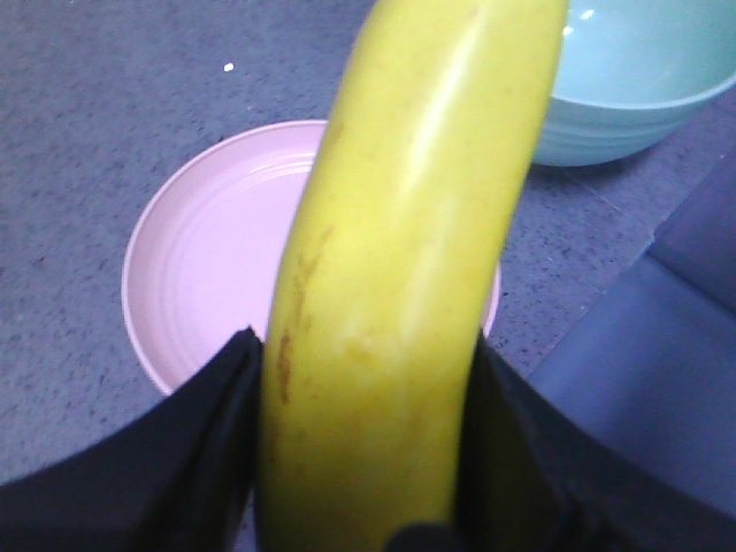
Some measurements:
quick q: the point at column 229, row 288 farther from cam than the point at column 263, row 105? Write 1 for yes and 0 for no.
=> 0
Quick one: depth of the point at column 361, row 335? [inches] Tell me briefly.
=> Its depth is about 3.5 in.
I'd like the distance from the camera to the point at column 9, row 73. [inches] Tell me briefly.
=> 15.8 in.
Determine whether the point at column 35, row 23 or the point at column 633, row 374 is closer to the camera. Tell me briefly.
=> The nearer one is the point at column 35, row 23.
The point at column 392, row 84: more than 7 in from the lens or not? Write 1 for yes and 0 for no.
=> 0
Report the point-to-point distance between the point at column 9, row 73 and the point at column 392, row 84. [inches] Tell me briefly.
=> About 16.4 in, straight-line.
